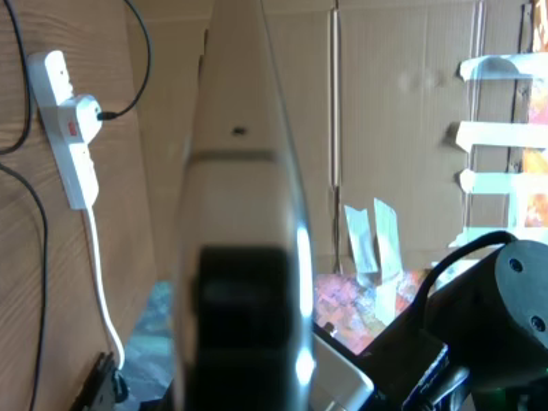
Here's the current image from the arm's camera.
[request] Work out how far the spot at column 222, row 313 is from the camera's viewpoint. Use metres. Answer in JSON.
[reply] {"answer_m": 0.053}
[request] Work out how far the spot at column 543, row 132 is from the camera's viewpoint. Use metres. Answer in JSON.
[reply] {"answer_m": 1.050}
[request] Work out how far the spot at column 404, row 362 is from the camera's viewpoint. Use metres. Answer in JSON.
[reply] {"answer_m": 0.235}
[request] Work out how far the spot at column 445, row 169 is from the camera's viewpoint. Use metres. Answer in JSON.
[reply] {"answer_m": 1.060}
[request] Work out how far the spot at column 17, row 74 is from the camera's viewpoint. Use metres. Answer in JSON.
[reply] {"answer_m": 0.465}
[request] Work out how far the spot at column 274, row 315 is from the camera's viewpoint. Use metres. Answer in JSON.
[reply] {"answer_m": 0.054}
